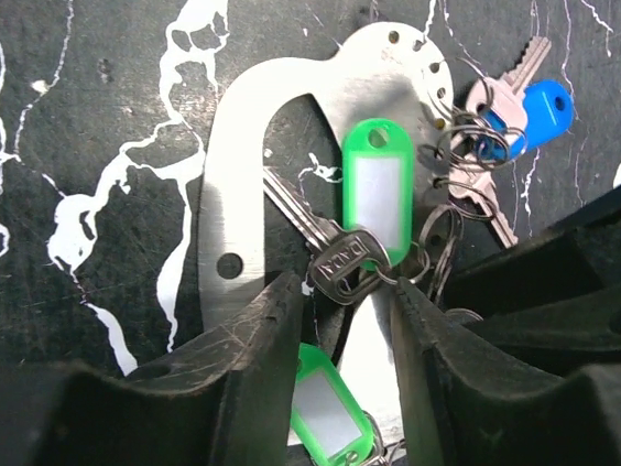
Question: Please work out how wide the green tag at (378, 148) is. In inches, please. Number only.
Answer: 0.9

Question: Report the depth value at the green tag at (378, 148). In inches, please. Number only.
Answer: 5.9

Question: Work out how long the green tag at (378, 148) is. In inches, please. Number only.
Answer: 1.5

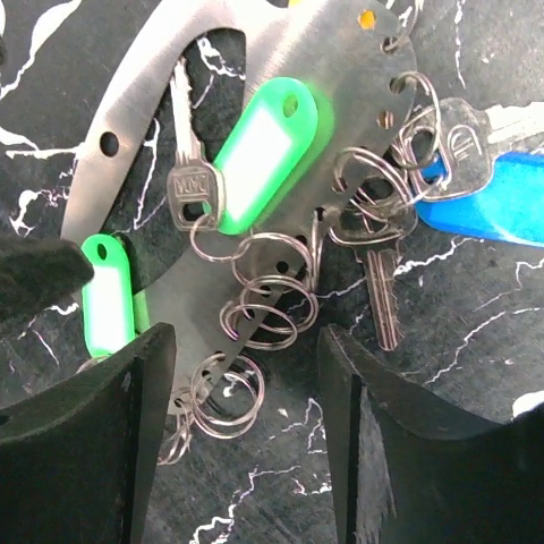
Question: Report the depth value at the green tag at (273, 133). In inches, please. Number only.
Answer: 5.2

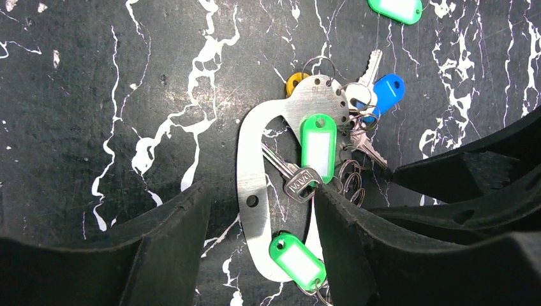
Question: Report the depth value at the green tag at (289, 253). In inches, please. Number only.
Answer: 7.2

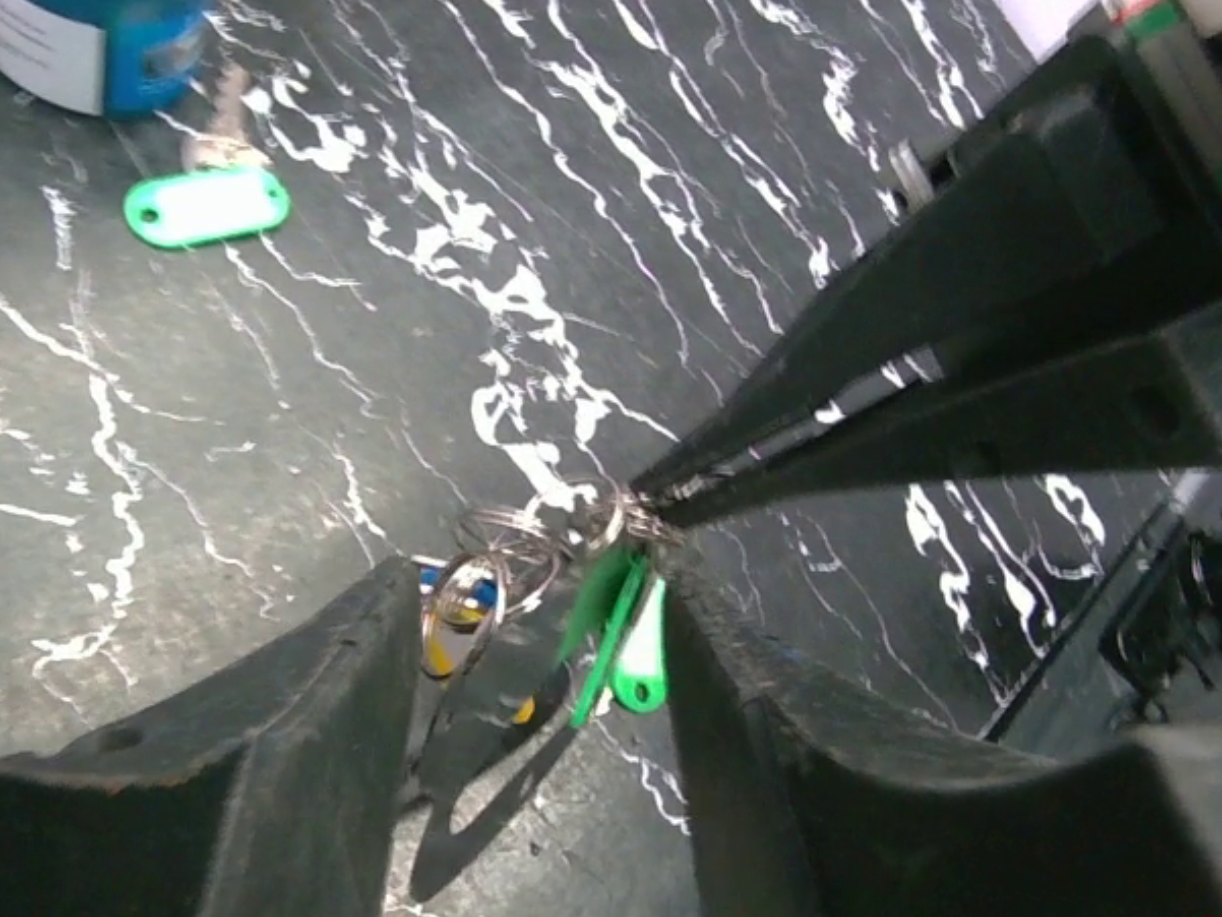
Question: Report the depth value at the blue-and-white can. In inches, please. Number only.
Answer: 9.5

